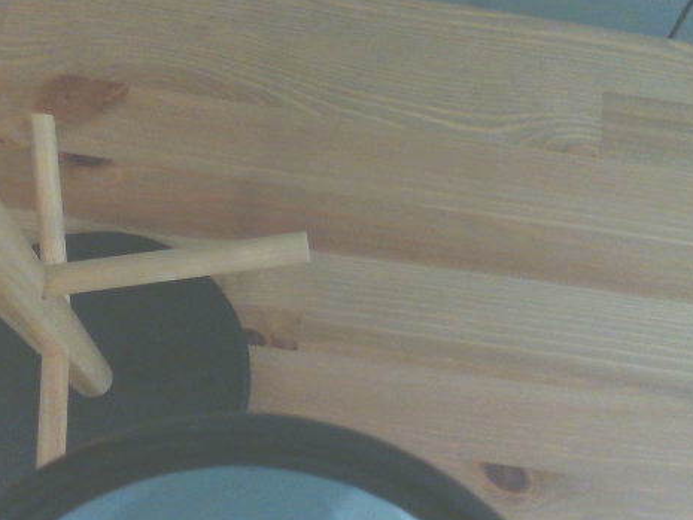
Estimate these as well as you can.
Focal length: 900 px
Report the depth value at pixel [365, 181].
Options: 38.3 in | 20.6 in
20.6 in

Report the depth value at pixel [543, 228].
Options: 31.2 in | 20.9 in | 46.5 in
20.9 in

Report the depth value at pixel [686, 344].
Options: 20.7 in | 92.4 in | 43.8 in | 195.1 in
20.7 in

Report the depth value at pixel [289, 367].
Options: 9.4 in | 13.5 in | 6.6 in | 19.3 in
19.3 in

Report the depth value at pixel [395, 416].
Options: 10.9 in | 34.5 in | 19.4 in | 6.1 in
19.4 in

